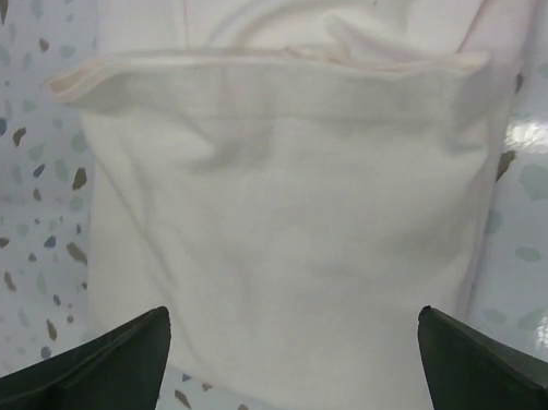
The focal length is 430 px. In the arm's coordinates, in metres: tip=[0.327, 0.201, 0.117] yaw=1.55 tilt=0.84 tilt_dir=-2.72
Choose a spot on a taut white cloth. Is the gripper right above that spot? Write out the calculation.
Taut white cloth: at (299, 149)
Going straight down, the gripper lands at: (373, 275)
Error right in the image ≈ -0.039 m
Error up in the image ≈ 0.068 m
Image right, in the arm's axes = (cos(yaw), sin(yaw)) = (cos(1.55), sin(1.55)) = (0.021, 1.000)
Image up, in the arm's axes = (-sin(yaw), cos(yaw)) = (-1.000, 0.021)
Move = error right · image right + error up · image up = -0.039 · (0.021, 1.000) + 0.068 · (-1.000, 0.021) = (-0.069, -0.038) m
Goal = tip + move = (0.327, 0.201) + (-0.069, -0.038) = (0.258, 0.163) m
Distance to move = √((-0.069)² + (-0.038)²) = 0.079 m
Lined up (within 0.02 m)? 0.079 ≥ 0.02, so no
